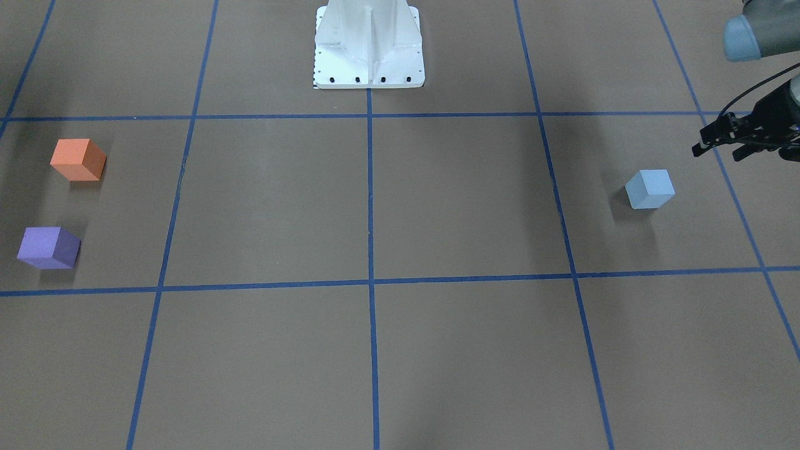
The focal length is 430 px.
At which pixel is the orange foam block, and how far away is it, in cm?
(75, 159), 84.2 cm
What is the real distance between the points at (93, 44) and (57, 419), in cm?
85.0
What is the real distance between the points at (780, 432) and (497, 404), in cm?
49.9
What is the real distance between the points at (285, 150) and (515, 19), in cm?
70.5
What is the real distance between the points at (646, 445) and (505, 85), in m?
0.805
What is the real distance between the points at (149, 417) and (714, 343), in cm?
102.4
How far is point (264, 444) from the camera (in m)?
0.711
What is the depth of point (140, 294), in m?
0.807
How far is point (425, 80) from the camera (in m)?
1.043
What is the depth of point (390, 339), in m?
0.788
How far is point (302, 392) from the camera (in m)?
0.750
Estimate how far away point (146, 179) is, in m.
0.902
